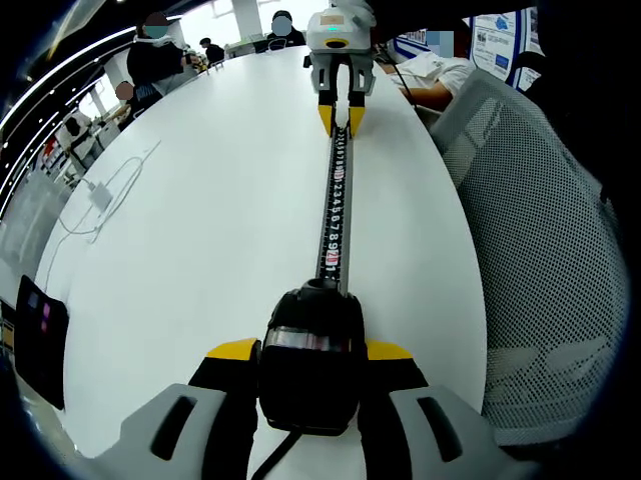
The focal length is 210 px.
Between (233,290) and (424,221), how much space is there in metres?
0.20

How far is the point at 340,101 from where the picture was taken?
35.7 cm

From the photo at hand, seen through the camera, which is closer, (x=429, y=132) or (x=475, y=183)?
(x=475, y=183)

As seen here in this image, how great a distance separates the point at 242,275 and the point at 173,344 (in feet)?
0.33

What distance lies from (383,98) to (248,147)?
312 mm

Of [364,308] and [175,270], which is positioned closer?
[364,308]

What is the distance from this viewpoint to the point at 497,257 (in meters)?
0.17

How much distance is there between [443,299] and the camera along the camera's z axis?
6.28 inches

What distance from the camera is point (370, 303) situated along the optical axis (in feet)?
0.54

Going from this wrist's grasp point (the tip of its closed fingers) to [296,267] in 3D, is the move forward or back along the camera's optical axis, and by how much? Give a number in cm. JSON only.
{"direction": "forward", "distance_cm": 7.1}

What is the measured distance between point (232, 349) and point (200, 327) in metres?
0.10

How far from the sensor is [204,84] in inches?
25.60

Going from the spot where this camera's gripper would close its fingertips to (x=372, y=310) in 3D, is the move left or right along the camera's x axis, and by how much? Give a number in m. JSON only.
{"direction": "right", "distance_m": 0.042}

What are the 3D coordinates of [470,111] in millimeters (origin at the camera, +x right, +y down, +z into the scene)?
(226, -195, 202)

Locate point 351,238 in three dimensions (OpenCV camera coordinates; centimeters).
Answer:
(3.3, -0.5, 19.7)

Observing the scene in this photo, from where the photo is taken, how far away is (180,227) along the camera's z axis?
0.22 m

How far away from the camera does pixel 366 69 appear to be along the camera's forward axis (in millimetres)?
205

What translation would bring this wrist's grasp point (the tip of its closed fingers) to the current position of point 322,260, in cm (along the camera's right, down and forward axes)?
(0.2, -4.4, 6.9)

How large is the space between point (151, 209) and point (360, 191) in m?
0.30

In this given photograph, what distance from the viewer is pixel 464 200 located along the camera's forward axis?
0.734 ft

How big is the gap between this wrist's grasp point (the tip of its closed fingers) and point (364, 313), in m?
0.06

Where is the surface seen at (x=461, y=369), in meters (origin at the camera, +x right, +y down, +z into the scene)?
(0.124, 0.107, 0.125)

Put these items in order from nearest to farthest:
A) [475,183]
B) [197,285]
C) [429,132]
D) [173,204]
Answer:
1. [197,285]
2. [475,183]
3. [173,204]
4. [429,132]

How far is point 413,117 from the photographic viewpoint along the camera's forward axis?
0.32m

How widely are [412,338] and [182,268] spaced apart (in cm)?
22.9

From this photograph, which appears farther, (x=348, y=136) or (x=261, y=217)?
(x=348, y=136)

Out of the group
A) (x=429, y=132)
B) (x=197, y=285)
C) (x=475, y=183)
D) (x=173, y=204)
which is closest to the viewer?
(x=197, y=285)
